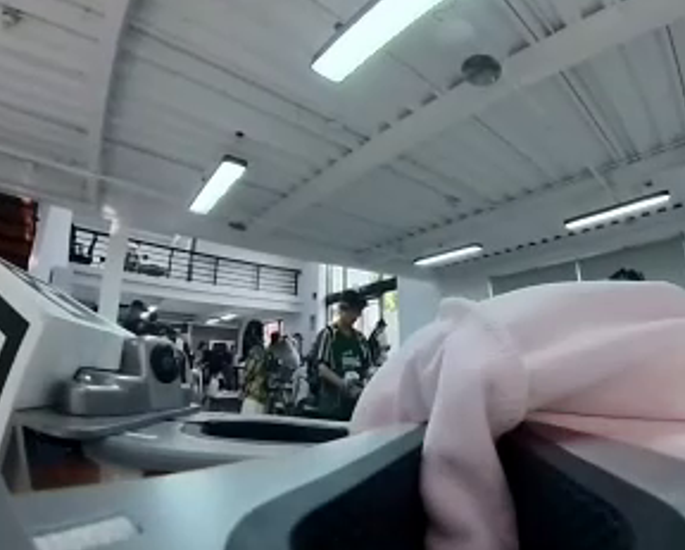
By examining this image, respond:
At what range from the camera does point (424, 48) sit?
1.88 m

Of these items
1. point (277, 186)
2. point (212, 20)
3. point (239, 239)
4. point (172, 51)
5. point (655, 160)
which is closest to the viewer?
point (212, 20)

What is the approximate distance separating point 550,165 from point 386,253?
100.37 inches

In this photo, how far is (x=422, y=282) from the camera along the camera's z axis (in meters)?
5.04

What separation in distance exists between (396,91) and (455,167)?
117.3cm

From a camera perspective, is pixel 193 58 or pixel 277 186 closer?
pixel 193 58

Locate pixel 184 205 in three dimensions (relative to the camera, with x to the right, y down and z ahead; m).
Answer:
(-1.970, -0.809, 4.543)

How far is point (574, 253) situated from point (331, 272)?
10.322ft

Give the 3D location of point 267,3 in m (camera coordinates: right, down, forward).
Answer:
(-0.495, -1.410, 1.715)

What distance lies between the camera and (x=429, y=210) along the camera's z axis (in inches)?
166.21

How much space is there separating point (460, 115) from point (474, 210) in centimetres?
218.8

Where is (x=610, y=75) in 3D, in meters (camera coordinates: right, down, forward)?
(1.671, -1.354, 1.703)

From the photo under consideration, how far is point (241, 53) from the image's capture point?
6.885 ft

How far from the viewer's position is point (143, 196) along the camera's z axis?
4.29 metres

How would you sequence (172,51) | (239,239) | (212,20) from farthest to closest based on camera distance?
1. (239,239)
2. (172,51)
3. (212,20)

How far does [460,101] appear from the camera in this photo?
6.837 feet

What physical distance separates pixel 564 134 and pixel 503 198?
136.8 cm

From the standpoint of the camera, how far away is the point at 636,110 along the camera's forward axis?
1.94 metres

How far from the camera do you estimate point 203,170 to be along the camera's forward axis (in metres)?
3.65

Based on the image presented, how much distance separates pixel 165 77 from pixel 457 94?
6.598ft

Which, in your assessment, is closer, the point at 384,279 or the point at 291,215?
the point at 291,215

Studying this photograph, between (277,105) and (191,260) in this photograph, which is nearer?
(277,105)

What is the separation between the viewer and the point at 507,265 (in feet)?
14.99
